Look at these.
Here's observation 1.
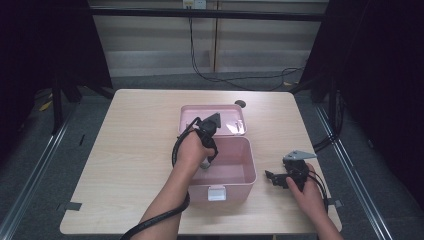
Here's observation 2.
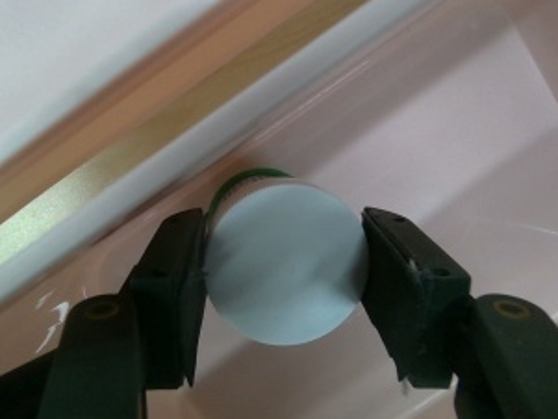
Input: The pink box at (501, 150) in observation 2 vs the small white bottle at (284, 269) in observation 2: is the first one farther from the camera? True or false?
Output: True.
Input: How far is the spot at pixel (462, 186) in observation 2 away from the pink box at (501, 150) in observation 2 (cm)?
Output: Around 2.2 centimeters.
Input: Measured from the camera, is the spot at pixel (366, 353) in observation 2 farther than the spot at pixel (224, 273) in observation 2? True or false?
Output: True.
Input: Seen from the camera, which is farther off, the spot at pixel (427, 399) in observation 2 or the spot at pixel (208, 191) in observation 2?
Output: The spot at pixel (427, 399) in observation 2.
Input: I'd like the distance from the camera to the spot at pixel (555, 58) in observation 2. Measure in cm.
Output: Around 16.9 centimeters.
